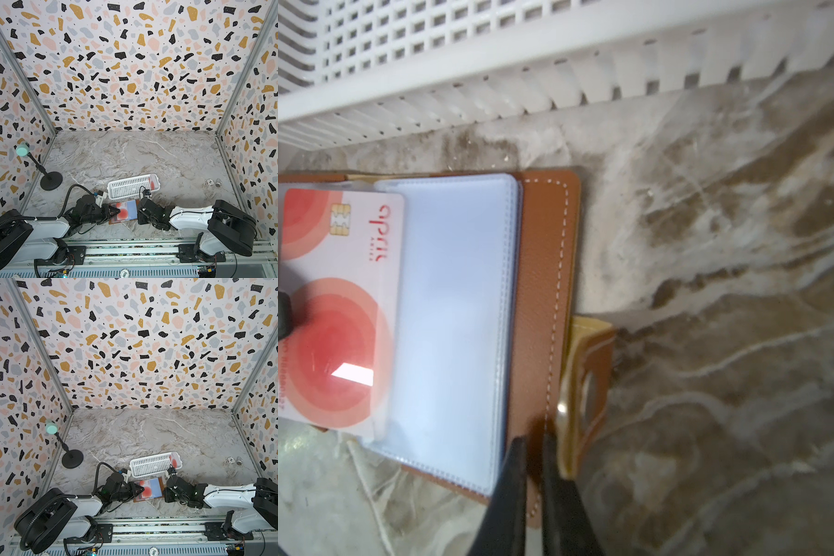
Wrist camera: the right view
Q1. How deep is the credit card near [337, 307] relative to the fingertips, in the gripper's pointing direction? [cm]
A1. Close to 4.0 cm.

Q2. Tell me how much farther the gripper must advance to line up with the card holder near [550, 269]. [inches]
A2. Estimated 0.9 in.

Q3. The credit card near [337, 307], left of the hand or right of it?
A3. Easy: left.

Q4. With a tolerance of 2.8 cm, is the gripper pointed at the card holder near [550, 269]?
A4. No.

